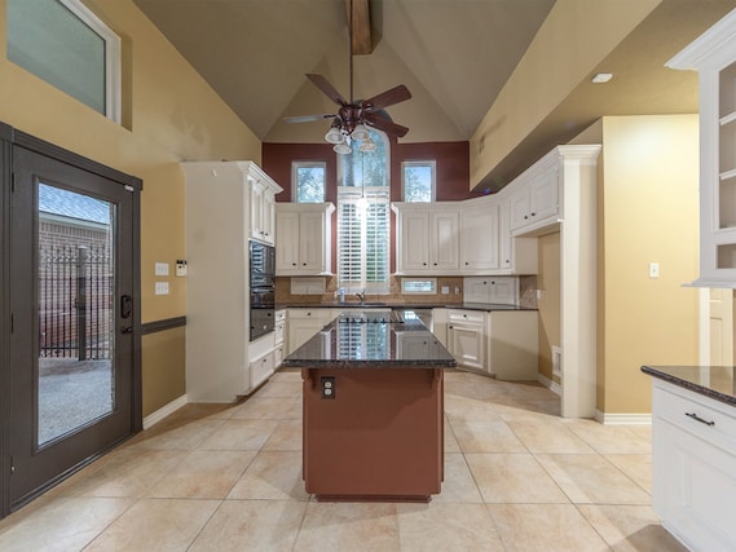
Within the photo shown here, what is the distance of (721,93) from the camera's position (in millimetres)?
1694

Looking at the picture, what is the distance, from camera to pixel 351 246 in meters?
5.75

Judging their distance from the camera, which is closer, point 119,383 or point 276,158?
point 119,383

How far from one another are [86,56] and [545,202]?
4.05 m

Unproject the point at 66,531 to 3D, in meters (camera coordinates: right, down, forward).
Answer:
(-1.54, 1.31, 1.83)

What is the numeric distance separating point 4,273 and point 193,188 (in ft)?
6.44

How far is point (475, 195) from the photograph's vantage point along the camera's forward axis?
565 centimetres

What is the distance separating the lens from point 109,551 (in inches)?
67.2

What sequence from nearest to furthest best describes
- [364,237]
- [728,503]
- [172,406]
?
[728,503]
[172,406]
[364,237]

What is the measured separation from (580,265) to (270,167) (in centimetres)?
472

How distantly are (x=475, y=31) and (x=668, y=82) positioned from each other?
182 centimetres

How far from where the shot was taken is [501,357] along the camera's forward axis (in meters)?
4.41

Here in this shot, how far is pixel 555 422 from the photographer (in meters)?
3.14

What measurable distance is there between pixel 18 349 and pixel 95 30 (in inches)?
94.3

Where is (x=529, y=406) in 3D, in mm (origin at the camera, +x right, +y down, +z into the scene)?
(1625, 1308, 3533)

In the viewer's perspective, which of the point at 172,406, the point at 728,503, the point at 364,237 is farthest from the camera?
the point at 364,237

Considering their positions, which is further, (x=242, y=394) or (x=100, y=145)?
(x=242, y=394)

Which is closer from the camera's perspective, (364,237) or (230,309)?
(230,309)

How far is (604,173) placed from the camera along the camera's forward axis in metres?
3.02

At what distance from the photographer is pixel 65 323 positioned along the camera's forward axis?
236cm

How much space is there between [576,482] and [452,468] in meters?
0.77

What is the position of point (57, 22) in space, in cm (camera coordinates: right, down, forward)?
(-212, -173, 245)

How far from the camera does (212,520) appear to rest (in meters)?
1.91
